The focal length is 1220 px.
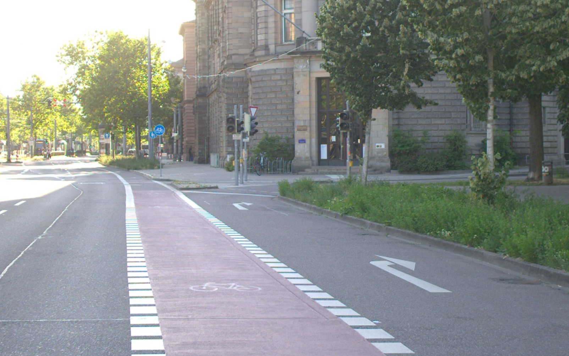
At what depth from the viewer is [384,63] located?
3801cm

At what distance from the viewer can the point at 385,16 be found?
37.6m

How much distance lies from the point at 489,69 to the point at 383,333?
567 inches

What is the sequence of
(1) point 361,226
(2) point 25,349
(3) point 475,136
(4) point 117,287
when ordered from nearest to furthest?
(2) point 25,349 → (4) point 117,287 → (1) point 361,226 → (3) point 475,136

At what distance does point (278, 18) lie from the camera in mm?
72718

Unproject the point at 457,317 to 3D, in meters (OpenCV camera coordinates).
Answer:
(1.62, 1.29, 11.38)

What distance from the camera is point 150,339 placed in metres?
9.60

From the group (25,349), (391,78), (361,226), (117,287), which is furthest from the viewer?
(391,78)

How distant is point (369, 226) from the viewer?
25731mm

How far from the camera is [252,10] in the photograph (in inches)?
3112

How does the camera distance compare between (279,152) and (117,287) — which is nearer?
(117,287)

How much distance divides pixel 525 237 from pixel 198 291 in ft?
17.7

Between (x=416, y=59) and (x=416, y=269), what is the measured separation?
2151 centimetres

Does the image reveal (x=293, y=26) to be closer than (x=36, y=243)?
No

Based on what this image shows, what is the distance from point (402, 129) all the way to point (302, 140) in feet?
21.6

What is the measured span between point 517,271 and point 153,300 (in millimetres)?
5959

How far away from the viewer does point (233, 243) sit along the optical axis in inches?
785

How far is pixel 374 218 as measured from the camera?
85.9ft

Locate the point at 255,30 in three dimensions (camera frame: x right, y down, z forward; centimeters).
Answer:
(-189, -952, 7908)

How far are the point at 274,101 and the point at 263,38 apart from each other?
5.81 meters

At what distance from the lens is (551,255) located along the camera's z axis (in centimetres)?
1578

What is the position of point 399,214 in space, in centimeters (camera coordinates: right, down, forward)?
(231, 72, 2444)

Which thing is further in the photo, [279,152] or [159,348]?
[279,152]
